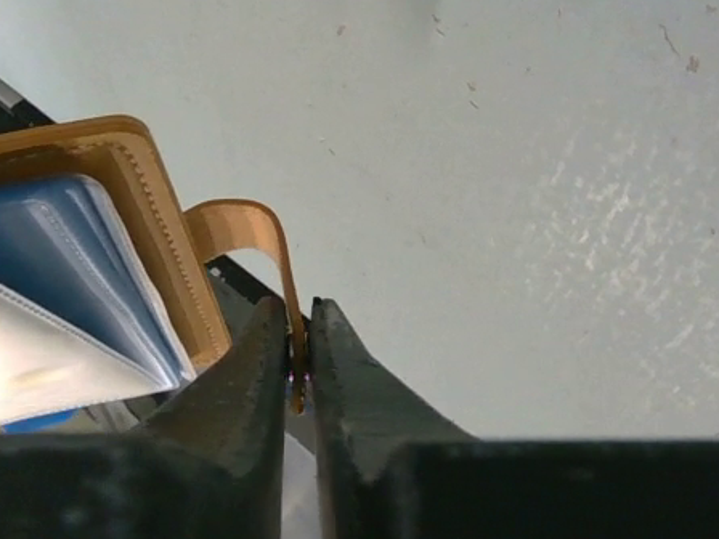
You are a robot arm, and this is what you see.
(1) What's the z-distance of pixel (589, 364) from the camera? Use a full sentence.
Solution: Pixel (589, 364) lies at roughly 20.6 centimetres from the camera.
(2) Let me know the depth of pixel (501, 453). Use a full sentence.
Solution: The estimated depth of pixel (501, 453) from the camera is 3.6 centimetres.
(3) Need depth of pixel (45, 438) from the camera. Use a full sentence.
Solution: The depth of pixel (45, 438) is 3.5 centimetres.
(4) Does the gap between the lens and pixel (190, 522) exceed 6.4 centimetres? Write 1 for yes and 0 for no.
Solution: 0
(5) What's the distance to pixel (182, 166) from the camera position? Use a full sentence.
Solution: Pixel (182, 166) sits 29.6 centimetres from the camera.
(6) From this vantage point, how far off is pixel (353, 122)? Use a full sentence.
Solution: The depth of pixel (353, 122) is 20.2 centimetres.
